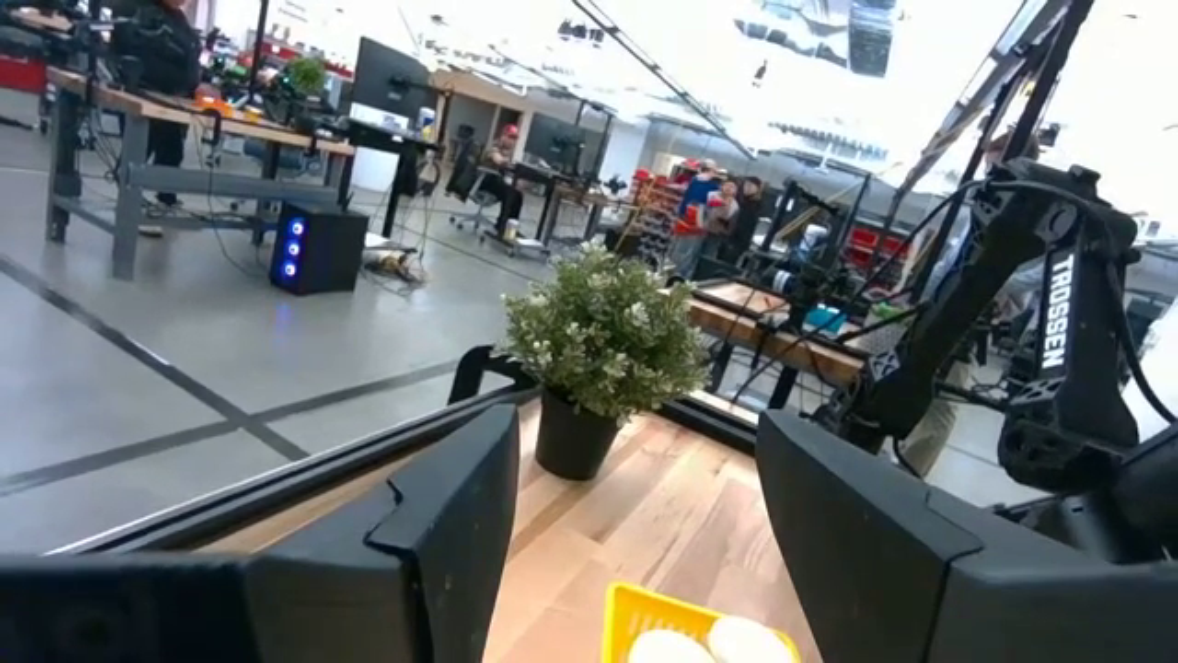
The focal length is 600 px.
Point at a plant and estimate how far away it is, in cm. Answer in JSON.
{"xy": [604, 350], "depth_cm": 50.0}
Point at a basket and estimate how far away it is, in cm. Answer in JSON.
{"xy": [700, 632], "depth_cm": 33.9}
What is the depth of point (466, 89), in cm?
507.7
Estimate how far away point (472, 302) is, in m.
4.068
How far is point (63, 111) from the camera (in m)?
2.989
